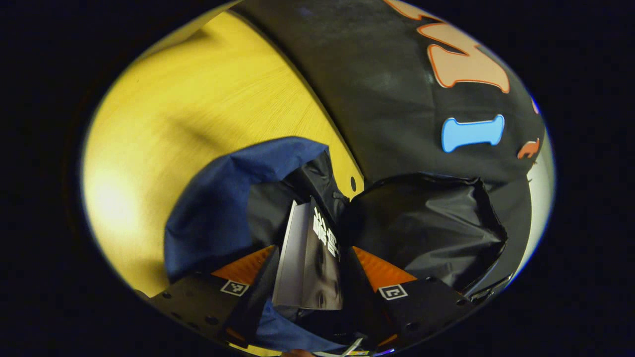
- further back: the spot at (366,263) or the spot at (344,188): the spot at (344,188)
- the spot at (218,247) depth from viewpoint: 4.0 inches
- depth of the spot at (395,274): 3.1 inches
